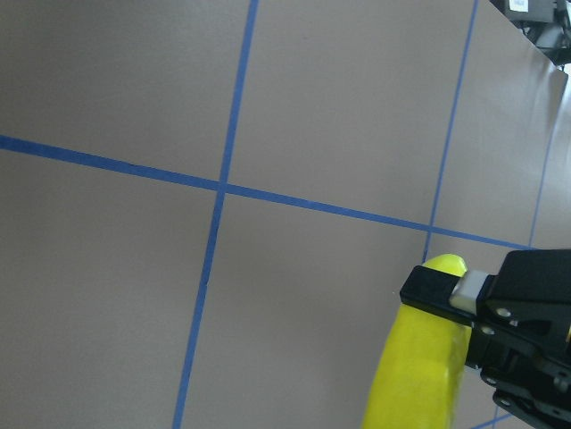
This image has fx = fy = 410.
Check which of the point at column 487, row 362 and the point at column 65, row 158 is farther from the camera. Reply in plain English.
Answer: It would be the point at column 65, row 158.
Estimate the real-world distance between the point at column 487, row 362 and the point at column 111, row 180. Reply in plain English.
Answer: Straight line: 31.8 centimetres.
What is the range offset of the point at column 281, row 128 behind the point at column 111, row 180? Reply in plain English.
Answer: Looks like 10.5 centimetres.
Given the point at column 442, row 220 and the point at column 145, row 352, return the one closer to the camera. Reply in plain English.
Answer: Closer: the point at column 145, row 352
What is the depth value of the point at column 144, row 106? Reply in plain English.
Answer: About 37.6 centimetres from the camera.
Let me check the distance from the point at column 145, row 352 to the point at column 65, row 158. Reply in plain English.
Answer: Around 19.7 centimetres.
